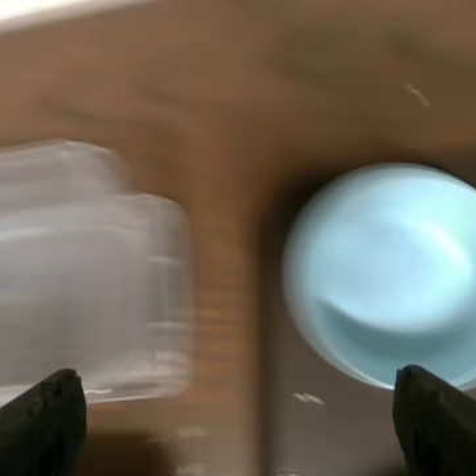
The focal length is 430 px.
To center on the light-blue bowl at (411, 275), the arm must translate right.
In camera coordinates, the light-blue bowl has a depth of 28.1 cm.
